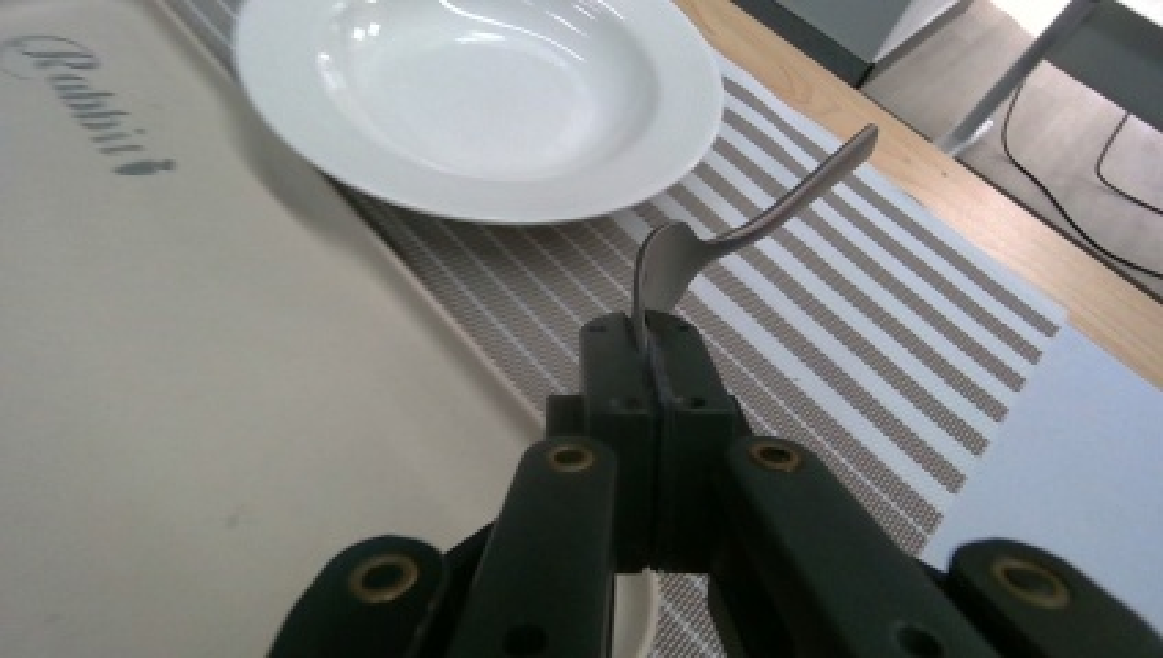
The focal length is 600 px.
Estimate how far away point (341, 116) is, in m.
0.24
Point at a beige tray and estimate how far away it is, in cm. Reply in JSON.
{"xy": [259, 415], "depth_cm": 19.0}
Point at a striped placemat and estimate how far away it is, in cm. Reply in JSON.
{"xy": [879, 335], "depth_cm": 26.0}
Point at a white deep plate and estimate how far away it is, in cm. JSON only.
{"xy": [495, 111], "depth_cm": 27.7}
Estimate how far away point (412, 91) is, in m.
0.27
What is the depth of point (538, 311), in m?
0.23
